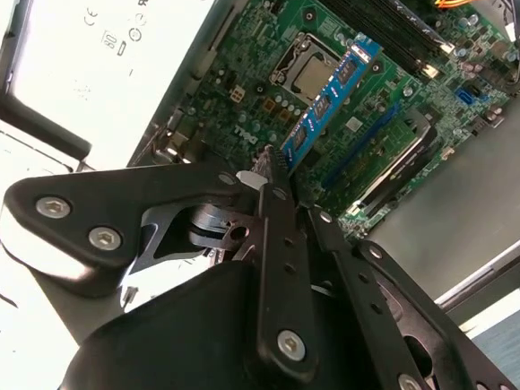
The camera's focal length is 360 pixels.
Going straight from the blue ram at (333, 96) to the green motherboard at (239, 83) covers 8.0 in.
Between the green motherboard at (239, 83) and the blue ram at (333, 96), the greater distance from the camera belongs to the green motherboard.
